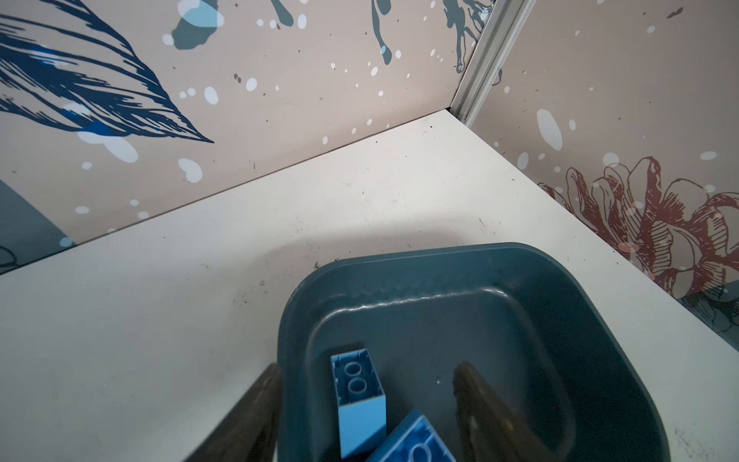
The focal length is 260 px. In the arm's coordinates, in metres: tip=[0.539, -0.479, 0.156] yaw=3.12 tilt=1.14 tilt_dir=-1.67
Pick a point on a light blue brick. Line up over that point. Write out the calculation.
Light blue brick: pixel (359, 399)
Going straight down, the gripper lands at: (341, 405)
Gap right in the image ≈ 0.012 m
Gap up in the image ≈ 0.003 m
Image right, in the arm's axes = (cos(yaw), sin(yaw)) = (cos(3.12), sin(3.12)) = (-1.000, 0.022)
Image up, in the arm's axes = (-sin(yaw), cos(yaw)) = (-0.022, -1.000)
Move = gap right × image right + gap up × image up = 0.012 × (-1.000, 0.022) + 0.003 × (-0.022, -1.000) = (-0.012, -0.003) m
Target = tip + move = (0.539, -0.479) + (-0.012, -0.003) = (0.527, -0.482) m
Distance to move = √((-0.012)² + (-0.003)²) = 0.012 m
Already lined up (within 0.02 m)? 0.012 < 0.02, so yes
